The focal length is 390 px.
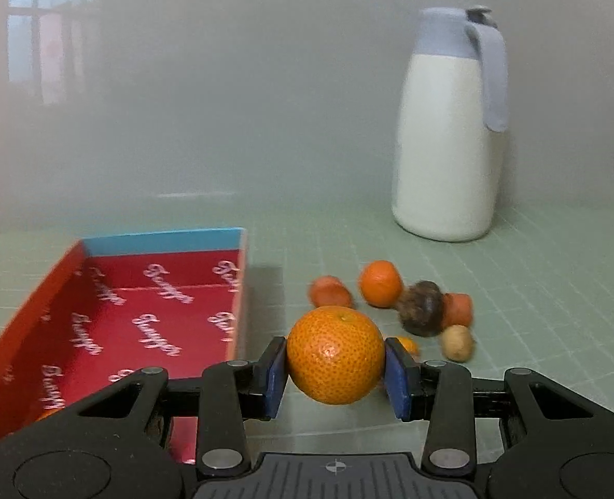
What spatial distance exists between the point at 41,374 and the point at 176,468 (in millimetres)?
258

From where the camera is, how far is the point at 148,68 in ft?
1.470

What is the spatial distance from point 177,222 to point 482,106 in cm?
40.2

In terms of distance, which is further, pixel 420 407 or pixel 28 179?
pixel 28 179

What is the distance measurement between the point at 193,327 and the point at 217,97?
313 millimetres

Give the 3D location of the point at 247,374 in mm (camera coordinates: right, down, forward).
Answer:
(-17, 35, 105)

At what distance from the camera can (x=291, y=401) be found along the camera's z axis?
9.37 inches

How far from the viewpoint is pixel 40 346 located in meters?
0.240

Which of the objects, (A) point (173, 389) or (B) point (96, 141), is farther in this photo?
(B) point (96, 141)

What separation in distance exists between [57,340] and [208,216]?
0.288 metres

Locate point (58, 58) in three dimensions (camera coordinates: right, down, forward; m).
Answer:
(-0.367, -0.275, 0.427)

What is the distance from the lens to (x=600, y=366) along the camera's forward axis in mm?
232

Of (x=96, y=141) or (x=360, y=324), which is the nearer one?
(x=360, y=324)

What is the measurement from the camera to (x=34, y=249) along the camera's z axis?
1.424 ft

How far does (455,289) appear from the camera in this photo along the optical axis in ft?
1.125

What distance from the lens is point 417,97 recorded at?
1.248 feet

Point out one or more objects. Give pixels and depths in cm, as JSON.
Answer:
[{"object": "big orange", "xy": [335, 354], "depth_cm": 12.2}, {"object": "red box", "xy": [128, 326], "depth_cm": 30.1}, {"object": "dark brown fruit", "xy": [420, 308], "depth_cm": 27.6}, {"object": "tabletop", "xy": [569, 300], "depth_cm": 31.3}]

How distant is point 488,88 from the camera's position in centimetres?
30.5
